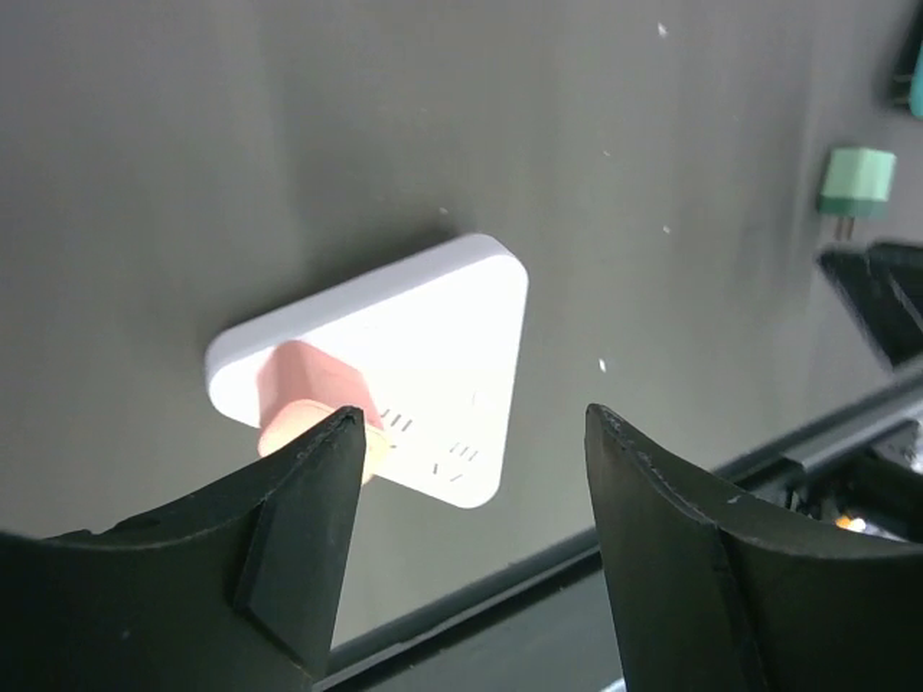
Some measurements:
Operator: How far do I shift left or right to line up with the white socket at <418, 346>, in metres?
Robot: Probably 0.022 m left.
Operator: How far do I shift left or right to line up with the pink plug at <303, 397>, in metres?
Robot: Probably 0.054 m left.
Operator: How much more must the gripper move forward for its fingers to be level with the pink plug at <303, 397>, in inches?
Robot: Looks like 0.8 in.
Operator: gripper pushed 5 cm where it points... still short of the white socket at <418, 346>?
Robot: yes
